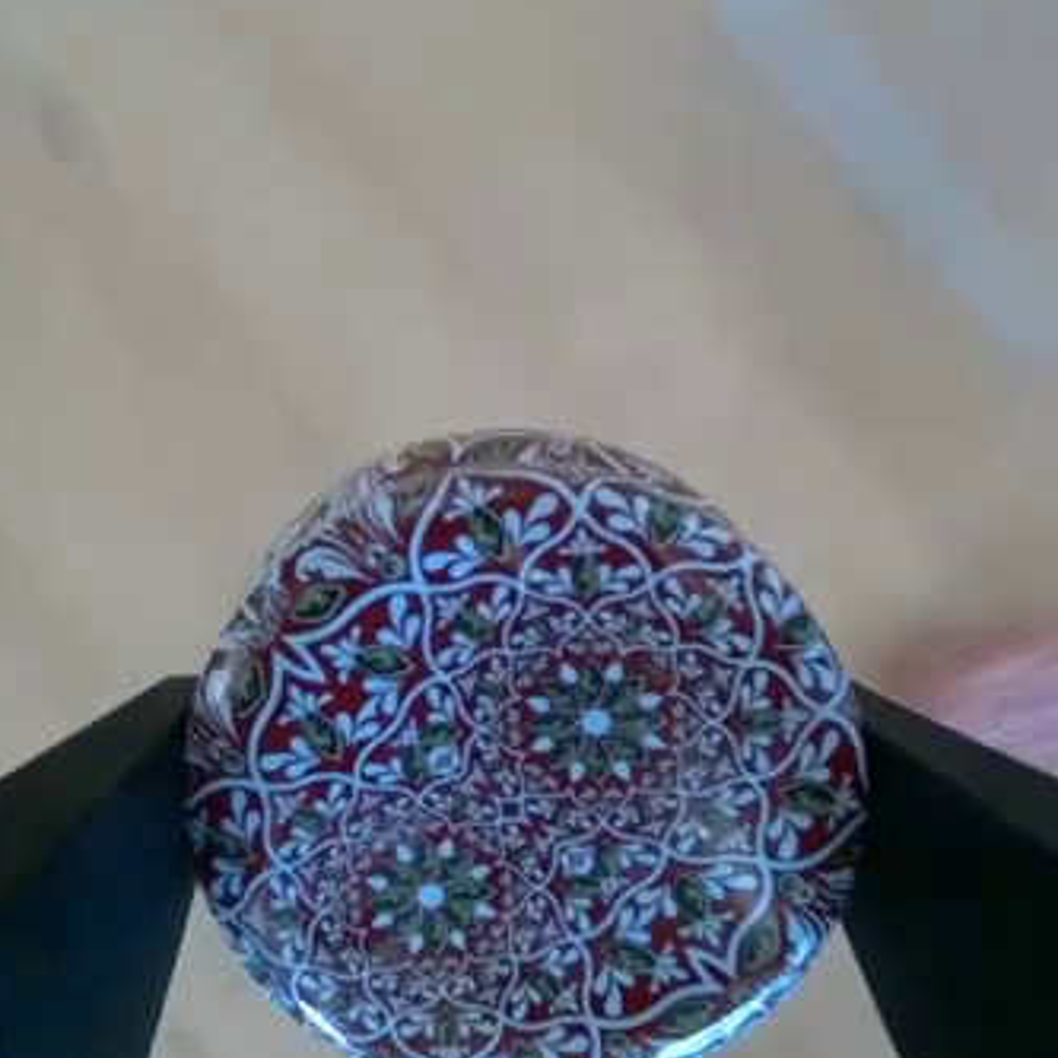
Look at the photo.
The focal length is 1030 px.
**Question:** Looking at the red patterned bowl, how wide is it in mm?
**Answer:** 59 mm

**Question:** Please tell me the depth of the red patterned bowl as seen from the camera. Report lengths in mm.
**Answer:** 88 mm

